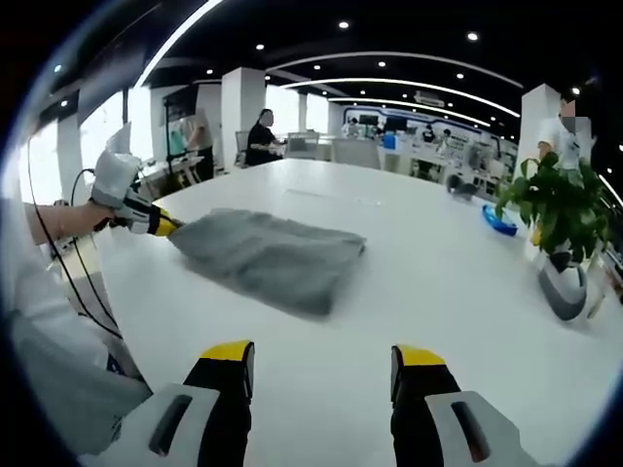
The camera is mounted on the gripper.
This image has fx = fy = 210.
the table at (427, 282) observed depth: 11 inches
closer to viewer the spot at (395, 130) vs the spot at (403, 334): the spot at (403, 334)
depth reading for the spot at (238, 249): 12 inches
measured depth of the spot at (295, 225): 16 inches
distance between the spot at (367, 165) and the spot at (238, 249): 64 inches
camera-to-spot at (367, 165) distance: 65 inches
